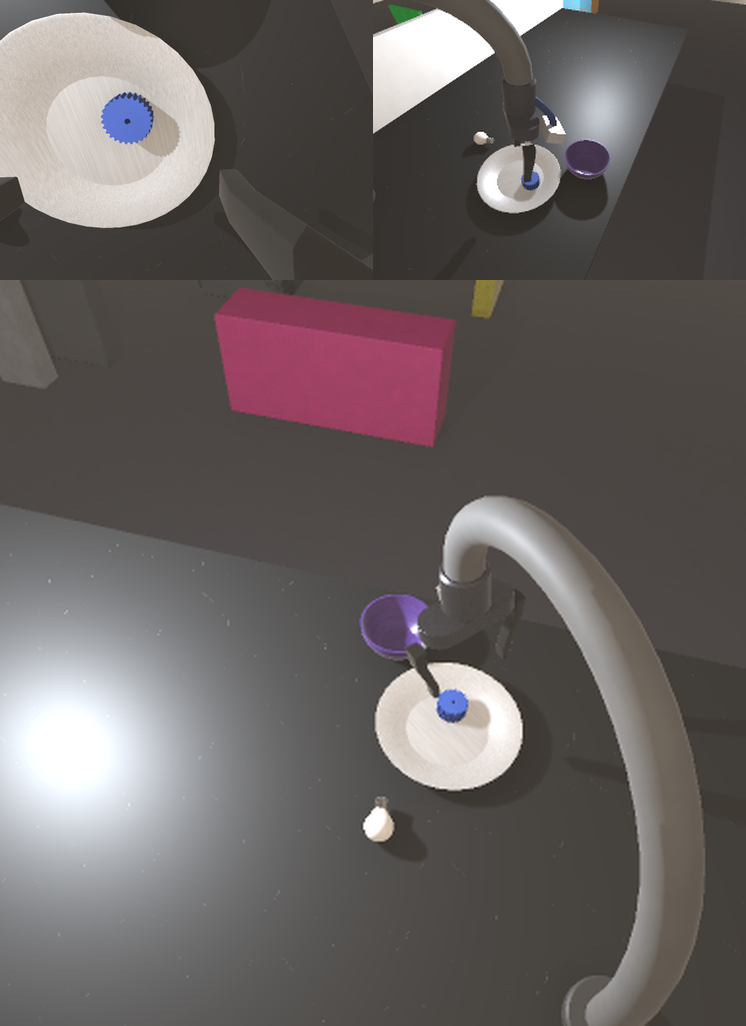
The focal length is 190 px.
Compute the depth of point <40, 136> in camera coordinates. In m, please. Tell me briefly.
Roughly 0.182 metres.
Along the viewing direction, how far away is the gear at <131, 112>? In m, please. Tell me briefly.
About 0.163 metres.
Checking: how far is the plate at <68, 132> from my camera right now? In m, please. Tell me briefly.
Roughly 0.186 metres from the viewpoint.
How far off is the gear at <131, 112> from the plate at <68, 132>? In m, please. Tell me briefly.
roughly 0.076 metres
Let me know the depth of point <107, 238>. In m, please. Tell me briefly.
0.253 metres or so.
